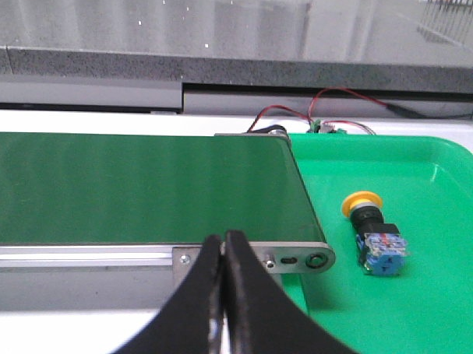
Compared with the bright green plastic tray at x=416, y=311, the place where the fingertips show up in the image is higher.
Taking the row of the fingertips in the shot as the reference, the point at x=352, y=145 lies above it.
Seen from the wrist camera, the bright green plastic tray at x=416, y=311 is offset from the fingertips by 14.9 cm to the right.
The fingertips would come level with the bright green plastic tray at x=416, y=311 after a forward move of 13.7 cm.
